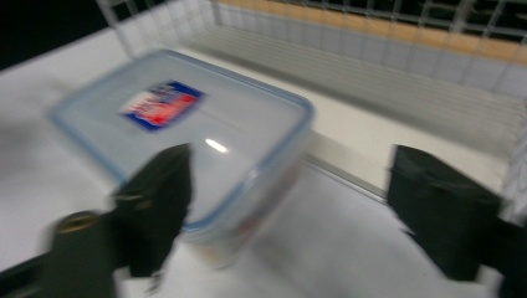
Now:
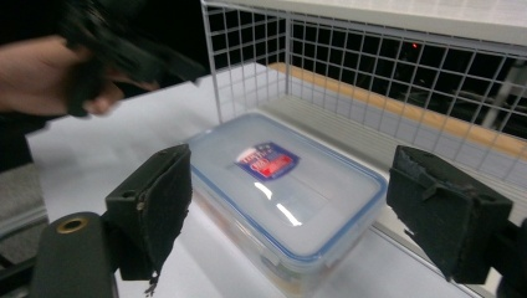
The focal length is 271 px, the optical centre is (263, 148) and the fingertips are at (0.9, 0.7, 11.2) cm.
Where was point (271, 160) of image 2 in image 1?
[167, 103]
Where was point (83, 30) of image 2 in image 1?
out of view
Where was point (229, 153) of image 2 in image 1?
[116, 102]
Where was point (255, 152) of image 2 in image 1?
[147, 95]
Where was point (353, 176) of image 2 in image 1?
[272, 106]
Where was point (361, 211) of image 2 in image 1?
[277, 149]
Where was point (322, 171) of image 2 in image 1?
[233, 106]
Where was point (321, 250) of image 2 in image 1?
[216, 209]
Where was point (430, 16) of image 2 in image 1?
out of view
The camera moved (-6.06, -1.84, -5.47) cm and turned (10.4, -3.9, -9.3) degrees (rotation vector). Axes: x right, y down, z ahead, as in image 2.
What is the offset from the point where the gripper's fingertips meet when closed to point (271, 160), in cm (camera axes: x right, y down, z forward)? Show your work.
Match in image 1: (167, 103)
Lens distortion: small
Corrected for the turn = (167, 103) rotated by (-10.4, 3.9, 9.3) degrees = (193, 140)
Shift in x = 193 − 271 = -78 px
Pixels from centre = 193 − 263 = -70 px
Depth = (focal length × move right − pixels from centre × move ahead) ÷ shift = (271 × (-6.06) − (-70) × (-5.47)) ÷ (-78) = (-1642.26 − 382.9) ÷ (-78) = -2025.16 ÷ (-78) = 26.0 cm
Right of the camera = (x − centre x) × depth ÷ focal length = (271 − 263) × 26.0 ÷ 271 = 0.8 cm
Down from the camera = (y − centre y) × depth ÷ focal length = (160 − 148) × 26.0 ÷ 271 = 1.2 cm
Offset = (right, down, depth) − fingertips = (0.8, 1.2, 26.0) − (0.9, 0.7, 11.2) = (-0.1, 0.5, 14.8) cm
Would the fingertips close on that exact spot? no
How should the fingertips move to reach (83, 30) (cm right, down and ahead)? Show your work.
Match in image 1: out of view, so can't triangulate
Estimated depth ≈ 21.6 cm
Right of the camera = (x − centre x) × depth ÷ focal length = (83 − 263) × 21.6 ÷ 271 = -14.3 cm
Down from the camera = (y − centre y) × depth ÷ focal length = (30 − 148) × 21.6 ÷ 271 = -9.4 cm
Offset = (right, down, depth) − fingertips = (-14.3, -9.4, 21.6) − (0.9, 0.7, 11.2) = (-15.2, -10.1, 10.4) cm
Would the fingertips close on that exact spot? no
